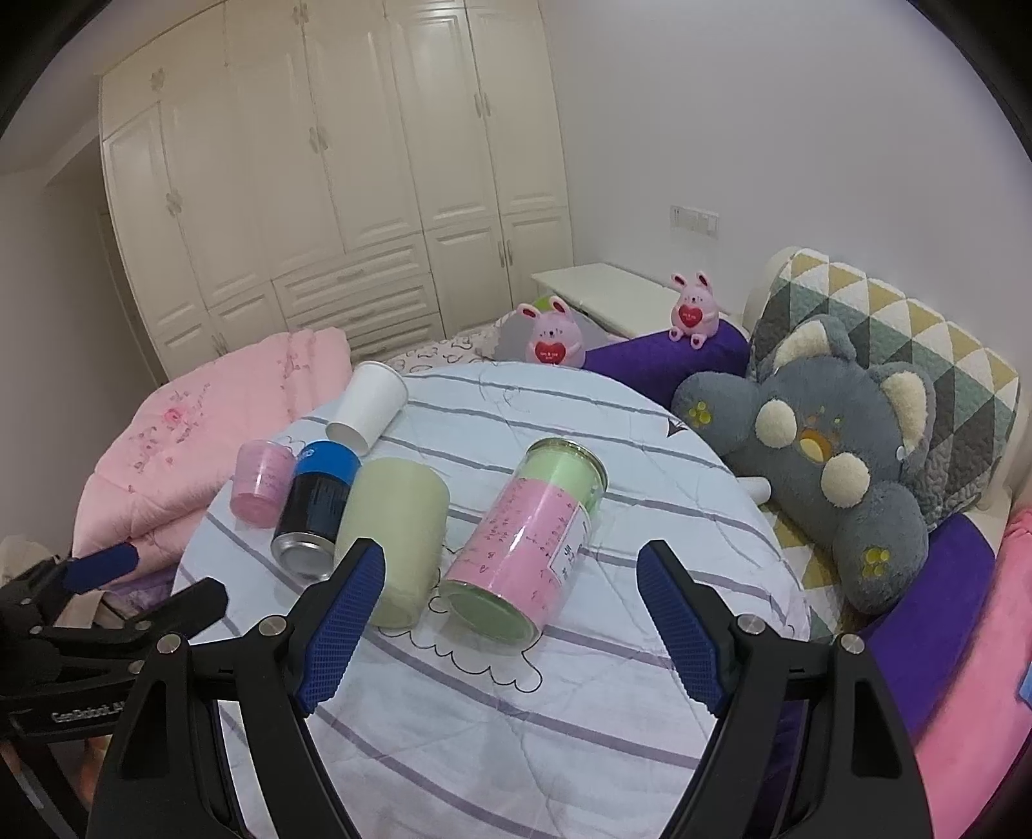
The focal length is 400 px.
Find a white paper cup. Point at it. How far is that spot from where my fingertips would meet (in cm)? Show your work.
Where the fingertips would meet: at (512, 551), depth ≈ 12.9 cm
White paper cup: at (369, 402), depth ≈ 39.9 cm
Ahead = object depth − fingertip depth = 39.9 − 12.9 = 27.0 cm
Right of the fingertips ≈ -14.7 cm
Down from the fingertips ≈ -7.8 cm
Total distance = √(ahead² + right² + down²) = √(27.0² + (-14.7)² + (-7.8)²) = 31.7 cm
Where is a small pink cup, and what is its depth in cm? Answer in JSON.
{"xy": [262, 479], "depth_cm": 32.2}
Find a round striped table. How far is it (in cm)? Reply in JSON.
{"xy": [549, 730], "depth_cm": 18.1}
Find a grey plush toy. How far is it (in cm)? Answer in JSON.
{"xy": [833, 452], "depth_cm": 51.4}
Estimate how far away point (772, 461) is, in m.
0.63
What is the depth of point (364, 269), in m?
1.72
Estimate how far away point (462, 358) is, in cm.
149.6
